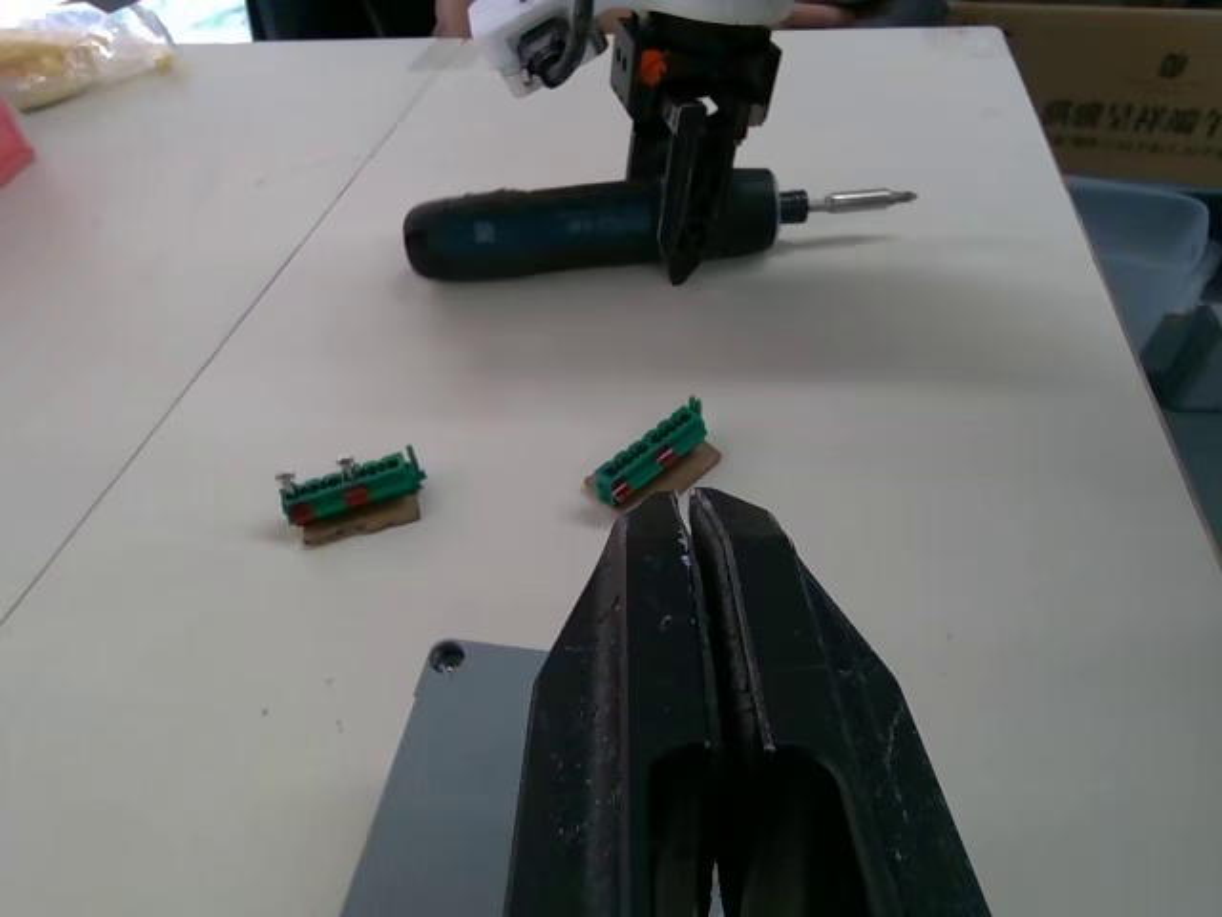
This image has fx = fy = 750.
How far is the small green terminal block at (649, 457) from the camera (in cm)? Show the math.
True size ≈ 4.6 cm
Opposite edges: (598, 496), (701, 418)
Apparent size = √((701 - 598)² + (496 - 418)²) = 129 px
Depth = focal length · true size / apparent size = 750 · 4.6 / 129 = 26.7 cm
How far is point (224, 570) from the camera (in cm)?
26.5
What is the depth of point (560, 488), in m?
0.27
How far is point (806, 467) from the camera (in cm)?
27.0
